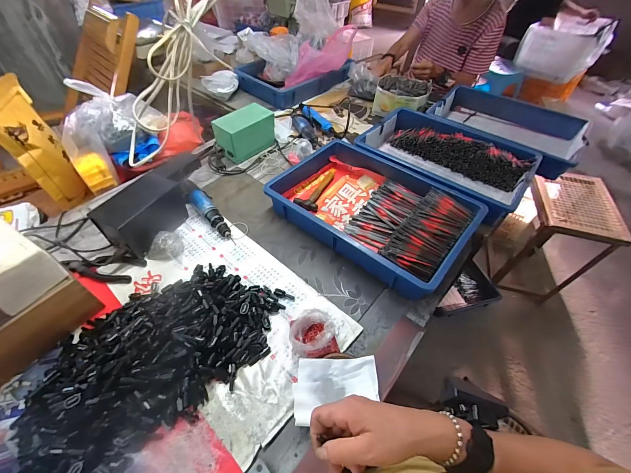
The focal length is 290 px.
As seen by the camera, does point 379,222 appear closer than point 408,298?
No

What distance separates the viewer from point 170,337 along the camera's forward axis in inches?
18.29

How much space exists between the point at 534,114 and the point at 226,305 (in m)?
1.493

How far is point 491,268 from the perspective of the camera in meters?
1.345

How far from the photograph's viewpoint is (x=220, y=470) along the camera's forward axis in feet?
1.277

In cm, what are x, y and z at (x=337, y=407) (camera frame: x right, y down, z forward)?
(2.5, 18.9, 31.6)

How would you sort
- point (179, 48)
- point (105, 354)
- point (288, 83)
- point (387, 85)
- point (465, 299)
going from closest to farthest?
point (105, 354) < point (179, 48) < point (387, 85) < point (288, 83) < point (465, 299)

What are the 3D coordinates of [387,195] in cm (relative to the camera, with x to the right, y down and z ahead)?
(17.7, -10.2, 70.6)

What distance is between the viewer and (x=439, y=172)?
83.2 centimetres

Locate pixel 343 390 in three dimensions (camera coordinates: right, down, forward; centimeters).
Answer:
(4.5, 24.3, 44.9)

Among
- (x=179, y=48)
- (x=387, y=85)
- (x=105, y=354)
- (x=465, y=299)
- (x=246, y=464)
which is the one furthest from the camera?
(x=465, y=299)

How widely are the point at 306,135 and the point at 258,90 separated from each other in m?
0.399

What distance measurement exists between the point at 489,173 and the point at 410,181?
267 mm

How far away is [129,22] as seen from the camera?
1.013 metres

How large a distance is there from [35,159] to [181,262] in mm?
506

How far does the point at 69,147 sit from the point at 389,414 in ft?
2.888

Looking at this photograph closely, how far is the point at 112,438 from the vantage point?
40.4 cm

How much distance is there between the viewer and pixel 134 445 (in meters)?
0.407

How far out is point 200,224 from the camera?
68.6 centimetres

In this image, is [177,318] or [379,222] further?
[379,222]

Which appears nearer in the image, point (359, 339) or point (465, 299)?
point (359, 339)

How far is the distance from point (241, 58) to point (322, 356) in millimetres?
1411

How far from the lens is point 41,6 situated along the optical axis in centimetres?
124.4
